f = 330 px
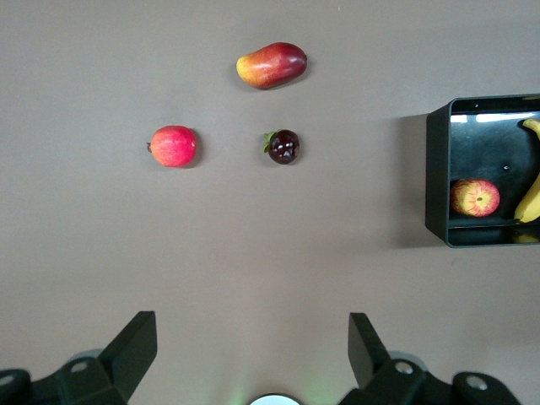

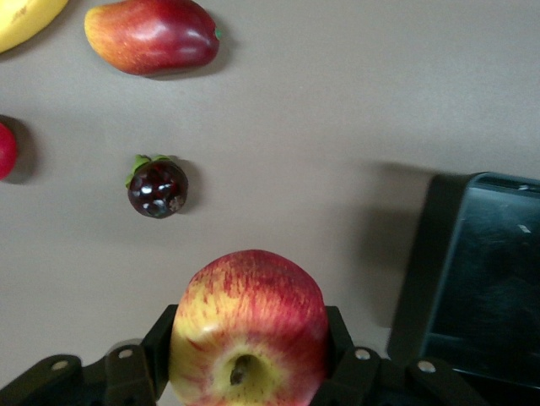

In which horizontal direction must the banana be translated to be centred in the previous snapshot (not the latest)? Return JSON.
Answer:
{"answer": "left"}
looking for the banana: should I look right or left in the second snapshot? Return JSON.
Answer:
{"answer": "left"}
